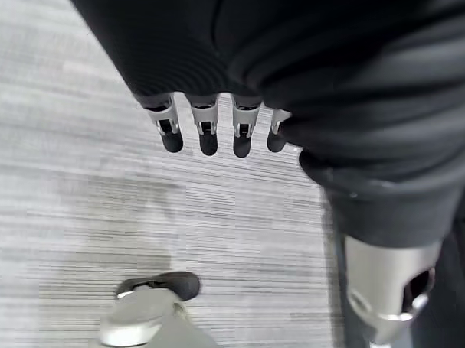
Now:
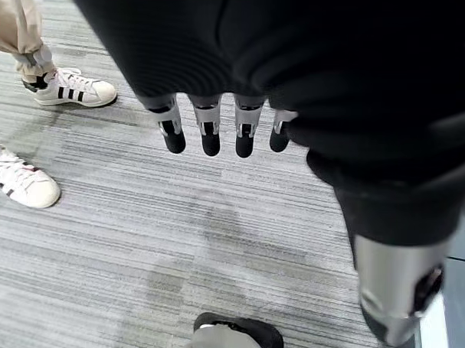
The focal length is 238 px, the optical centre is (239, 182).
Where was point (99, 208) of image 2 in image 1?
[64, 196]
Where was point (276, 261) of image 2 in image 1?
[251, 229]
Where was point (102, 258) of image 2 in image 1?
[80, 247]
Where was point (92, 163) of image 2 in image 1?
[41, 144]
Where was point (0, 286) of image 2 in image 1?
out of view
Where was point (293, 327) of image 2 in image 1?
[269, 279]
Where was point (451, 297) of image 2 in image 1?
hidden
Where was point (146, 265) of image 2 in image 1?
[131, 249]
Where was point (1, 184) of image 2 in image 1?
out of view
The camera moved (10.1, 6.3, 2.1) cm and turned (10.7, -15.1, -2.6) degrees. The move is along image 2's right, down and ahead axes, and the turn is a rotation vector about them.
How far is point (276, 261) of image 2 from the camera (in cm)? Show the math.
In image 1: (251, 229)
Lens distortion: small
Corrected for the turn = (251, 229) rotated by (-10.7, 15.1, 2.6) degrees = (316, 284)
Parallax in x = 316 - 276 = 40 px
Pixels from centre = 316 - 239 = 77 px
Depth = (focal length * move right - pixels from centre * move ahead) / parallax = (238 * 10.1 - 77 * 2.1) / 40 = (2403.8 - 161.7) / 40 = 2242.1 / 40 = 56.1 cm
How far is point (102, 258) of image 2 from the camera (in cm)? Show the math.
In image 1: (80, 247)
Lens distortion: small
Corrected for the turn = (80, 247) rotated by (-10.7, 15.1, 2.6) degrees = (149, 280)
Parallax in x = 149 - 102 = 47 px
Pixels from centre = 149 - 239 = -90 px
Depth = (focal length * move right - pixels from centre * move ahead) / parallax = (238 * 10.1 - (-90) * 2.1) / 47 = (2403.8 - (-189)) / 47 = 2592.8 / 47 = 55.2 cm
